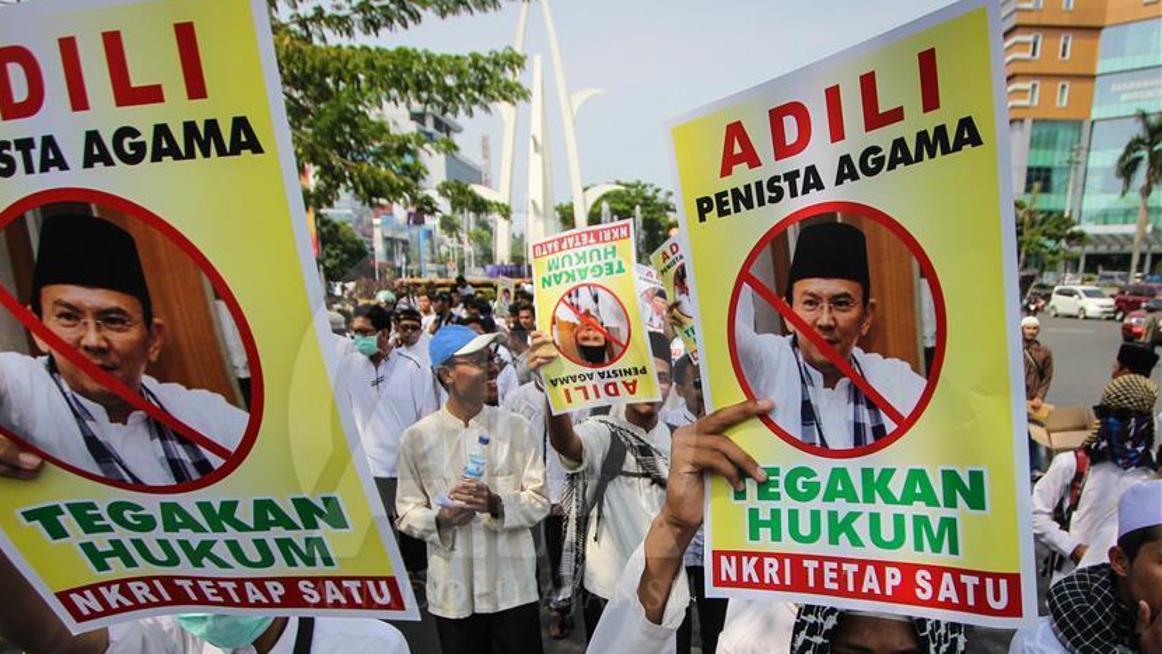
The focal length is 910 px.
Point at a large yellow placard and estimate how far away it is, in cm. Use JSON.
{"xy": [868, 325], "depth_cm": 106.4}
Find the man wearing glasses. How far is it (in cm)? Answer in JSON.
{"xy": [482, 562], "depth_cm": 245.8}
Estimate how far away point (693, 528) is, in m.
1.16
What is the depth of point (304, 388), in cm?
102.0
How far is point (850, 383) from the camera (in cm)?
107.8
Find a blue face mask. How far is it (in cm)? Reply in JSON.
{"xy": [224, 629], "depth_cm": 130.4}
